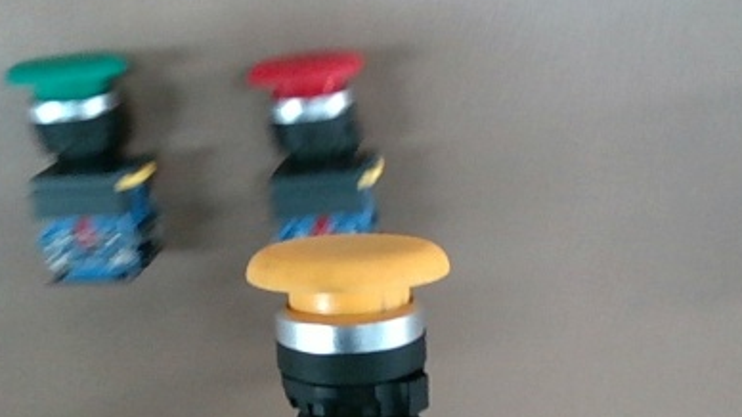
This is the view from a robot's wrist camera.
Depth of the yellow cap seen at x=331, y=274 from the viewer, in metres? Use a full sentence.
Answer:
Seen from the camera, the yellow cap seen at x=331, y=274 lies at a depth of 0.139 metres.
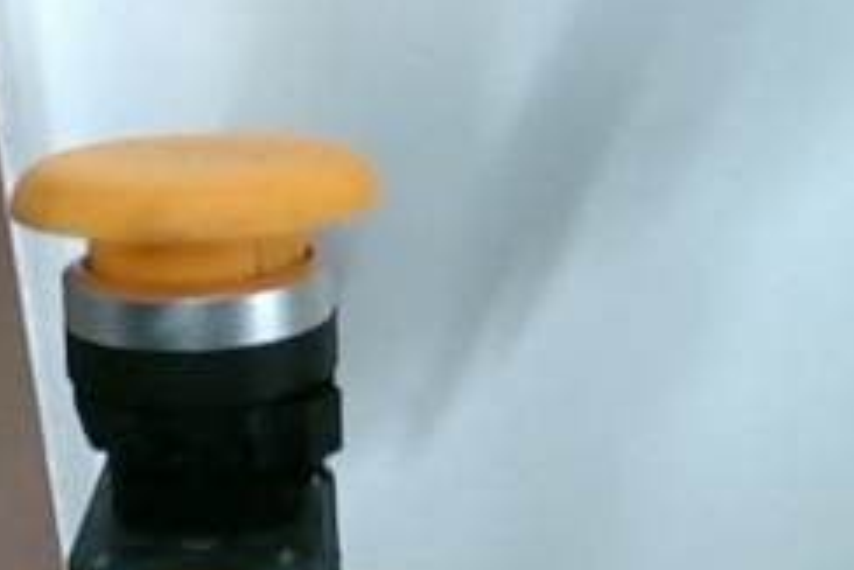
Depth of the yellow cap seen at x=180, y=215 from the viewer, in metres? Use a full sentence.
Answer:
Seen from the camera, the yellow cap seen at x=180, y=215 lies at a depth of 0.138 metres.
